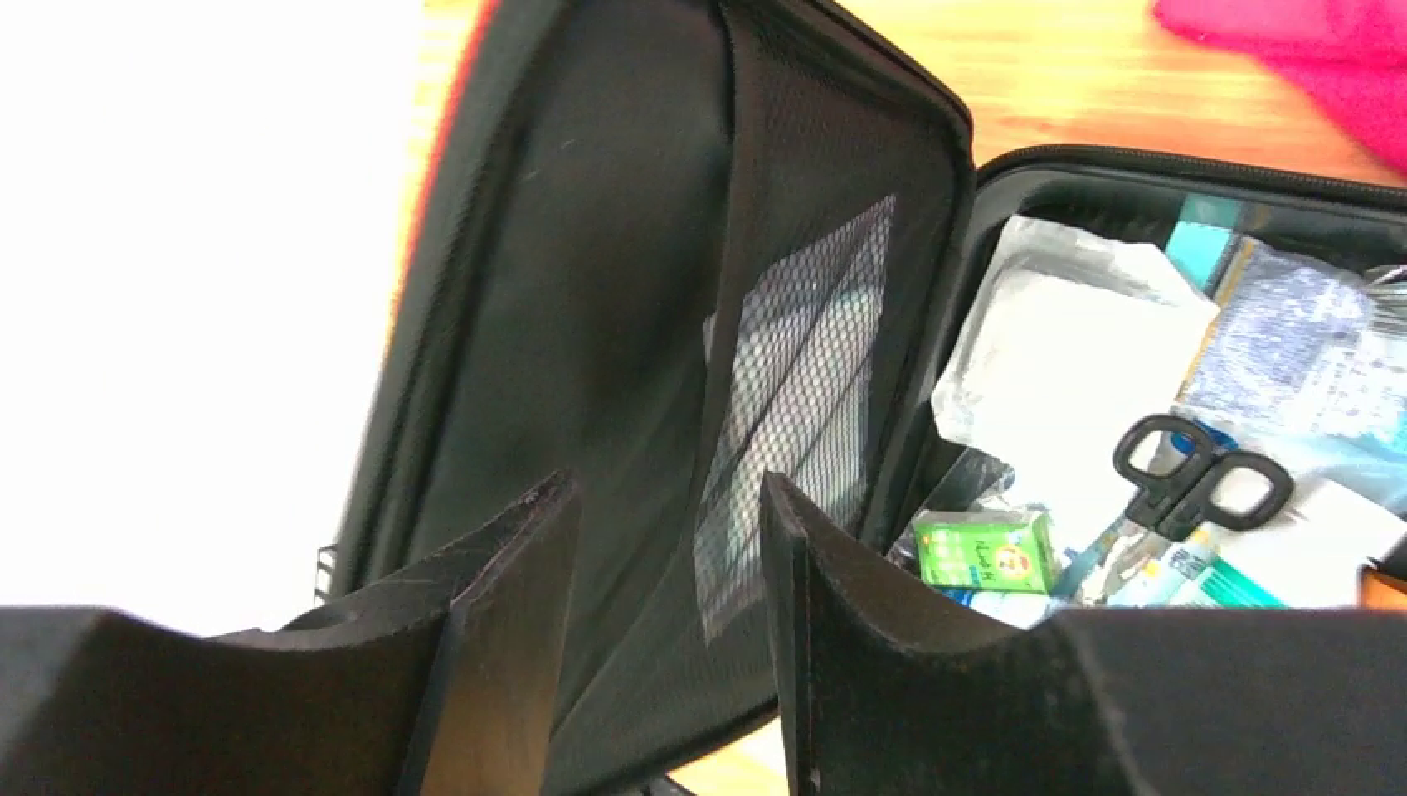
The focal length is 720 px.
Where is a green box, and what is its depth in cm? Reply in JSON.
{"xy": [984, 548], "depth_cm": 32.6}
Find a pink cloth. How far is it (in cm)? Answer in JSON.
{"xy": [1331, 42], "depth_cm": 26.8}
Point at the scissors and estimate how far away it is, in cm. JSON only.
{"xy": [1175, 501], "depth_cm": 28.7}
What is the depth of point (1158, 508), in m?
0.289
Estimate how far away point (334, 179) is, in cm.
58.7
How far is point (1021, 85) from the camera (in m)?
0.343
